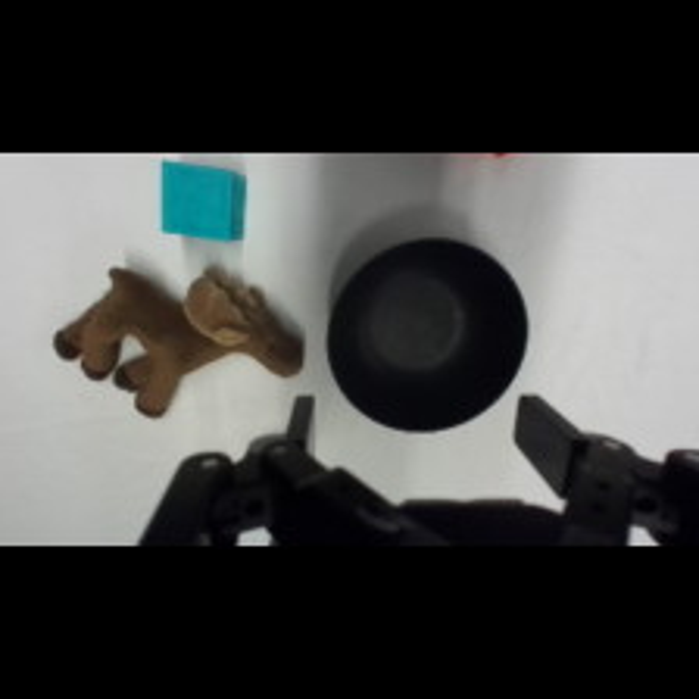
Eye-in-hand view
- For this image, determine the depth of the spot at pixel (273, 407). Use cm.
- Approx. 41.3 cm.
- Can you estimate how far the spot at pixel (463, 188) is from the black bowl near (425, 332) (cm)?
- Approx. 13.9 cm.
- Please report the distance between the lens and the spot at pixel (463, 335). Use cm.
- Approx. 38.4 cm.
